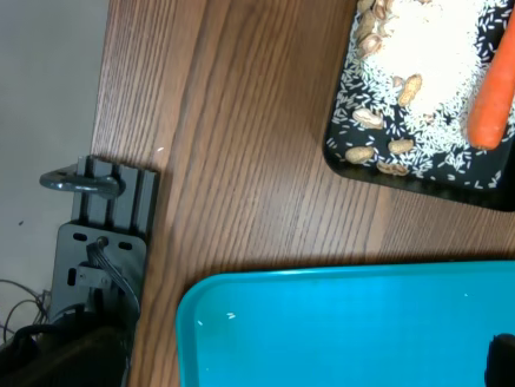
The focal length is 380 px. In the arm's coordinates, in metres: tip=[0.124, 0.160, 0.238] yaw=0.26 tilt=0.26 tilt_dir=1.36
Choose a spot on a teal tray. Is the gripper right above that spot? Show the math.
Teal tray: pixel (341, 346)
Where the gripper would land: (272, 188)
Offset right in the picture ~ 0.066 m
Offset up in the picture ~ -0.158 m
Picture right, in the arm's axes = (cos(yaw), sin(yaw)) = (cos(0.26), sin(0.26)) = (0.966, 0.257)
Picture up, in the arm's axes = (-sin(yaw), cos(yaw)) = (-0.257, 0.966)
Move = offset right * picture right + offset up * picture up = 0.066 * (0.966, 0.257) + (-0.158) * (-0.257, 0.966) = (0.104, -0.136) m
Target = tip + move = (0.124, 0.160) + (0.104, -0.136) = (0.228, 0.024) m
Length of the move = sqrt(0.104**2 + (-0.136)**2) = 0.171 m
Lined up (within 0.02 m)? 0.171 >= 0.02, so no
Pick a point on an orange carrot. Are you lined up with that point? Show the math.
Orange carrot: pixel (489, 112)
Where the gripper would land: (272, 188)
Offset right in the picture ~ 0.177 m
Offset up in the picture ~ 0.066 m
Picture right, in the arm's axes = (cos(yaw), sin(yaw)) = (cos(0.26), sin(0.26)) = (0.966, 0.257)
Picture up, in the arm's axes = (-sin(yaw), cos(yaw)) = (-0.257, 0.966)
Move = offset right * picture right + offset up * picture up = 0.177 * (0.966, 0.257) + 0.066 * (-0.257, 0.966) = (0.154, 0.109) m
Target = tip + move = (0.124, 0.160) + (0.154, 0.109) = (0.278, 0.269) m
Length of the move = sqrt(0.154**2 + 0.109**2) = 0.189 m
Lined up (within 0.02 m)? 0.189 >= 0.02, so no
